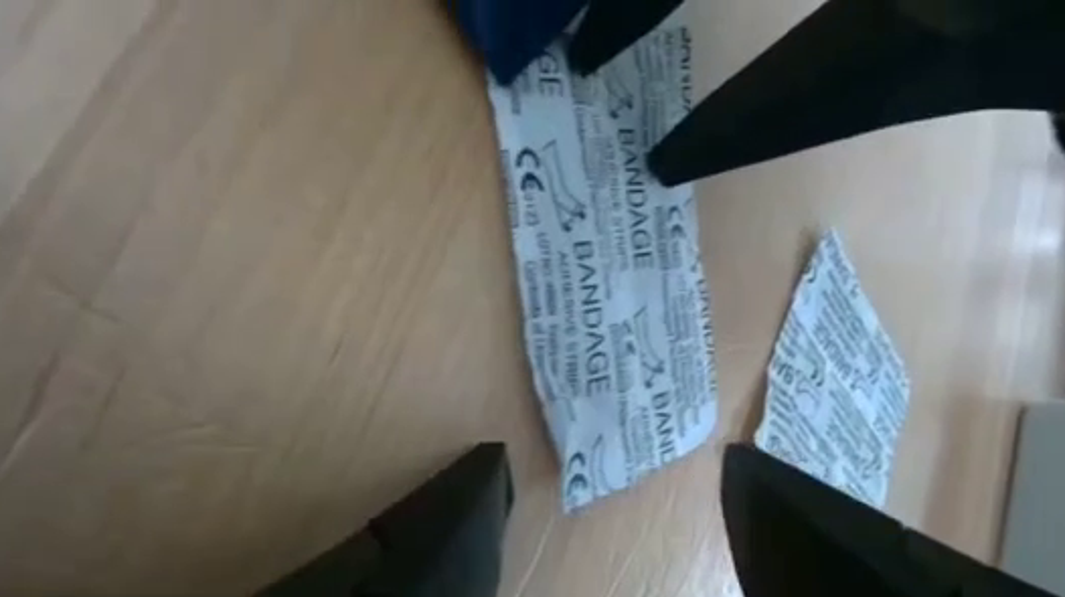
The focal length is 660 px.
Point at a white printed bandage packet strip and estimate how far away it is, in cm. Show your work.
Position in the image: (604, 225)
Opposite edges: (591, 78), (646, 471)
Size in the image = √((646 − 591)² + (471 − 78)²) = 397 px
Physical size ≈ 7.3 cm
Depth = focal length × physical size ÷ size in the image = 660 × 7.3 ÷ 397 = 12.1 cm
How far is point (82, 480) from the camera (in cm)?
6.6
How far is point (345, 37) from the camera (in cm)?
8.3
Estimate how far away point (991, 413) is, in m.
0.312
